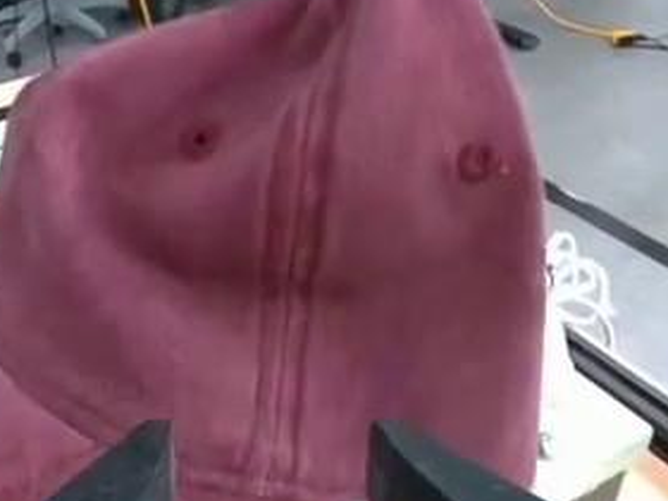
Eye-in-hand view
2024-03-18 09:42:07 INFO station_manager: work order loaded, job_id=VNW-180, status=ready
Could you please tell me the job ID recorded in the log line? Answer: The job ID in the log line is VNW-180.
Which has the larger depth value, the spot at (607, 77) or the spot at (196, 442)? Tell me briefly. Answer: It's the spot at (607, 77).
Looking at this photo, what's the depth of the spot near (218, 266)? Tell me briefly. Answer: Roughly 17.0 cm.
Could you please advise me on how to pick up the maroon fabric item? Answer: Please pinch a fold of the fabric gently and lift it slowly so that it doesn't snag or stretch.
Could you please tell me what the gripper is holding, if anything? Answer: Nothing that I can clearly see
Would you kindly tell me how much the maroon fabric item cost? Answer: I'm sorry, but I can't tell its price from a photo.
